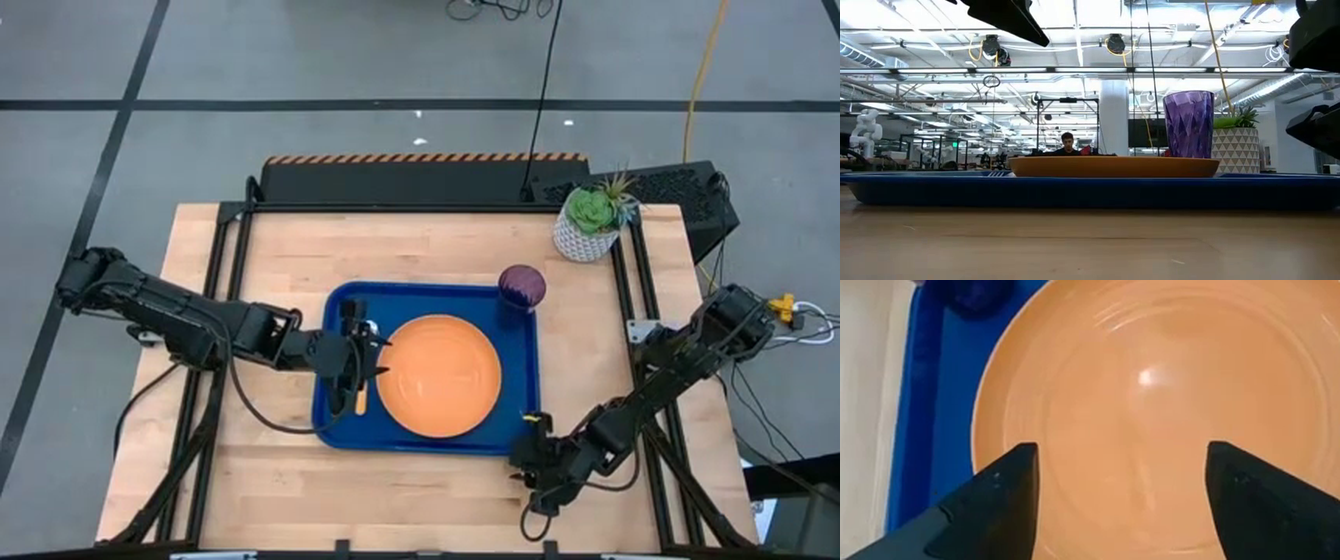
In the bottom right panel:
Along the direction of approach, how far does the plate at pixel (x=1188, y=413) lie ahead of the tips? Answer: 17.5 cm
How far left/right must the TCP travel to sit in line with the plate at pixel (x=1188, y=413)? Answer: right by 5.4 cm
